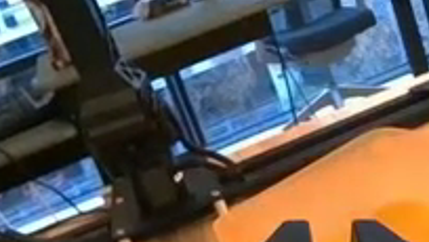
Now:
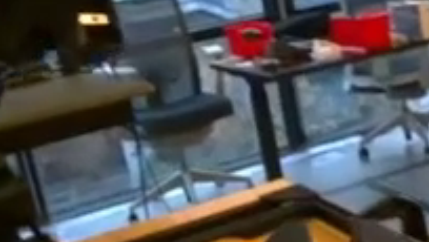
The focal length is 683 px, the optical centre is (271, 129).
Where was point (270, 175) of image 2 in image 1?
[419, 73]
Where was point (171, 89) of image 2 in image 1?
[310, 7]
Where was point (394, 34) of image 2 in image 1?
out of view
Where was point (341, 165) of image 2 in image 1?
out of view
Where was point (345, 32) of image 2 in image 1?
out of view
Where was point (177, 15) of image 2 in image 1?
out of view
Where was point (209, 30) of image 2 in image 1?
out of view
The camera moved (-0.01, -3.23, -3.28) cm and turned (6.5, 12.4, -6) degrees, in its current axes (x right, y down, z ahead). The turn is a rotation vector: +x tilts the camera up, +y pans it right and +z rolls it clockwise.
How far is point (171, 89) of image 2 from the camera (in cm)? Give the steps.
In image 1: (310, 7)
Lens distortion: small
Corrected for the turn = (310, 7) rotated by (-6.5, -12.4, 6) degrees = (170, 82)
Disparity in y = 82 - 89 = -7 px, too small to triangulate
Depth ≈ 364.5 cm
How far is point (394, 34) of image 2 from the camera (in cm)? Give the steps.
In image 1: out of view, so can't triangulate
Depth ≈ 276.6 cm
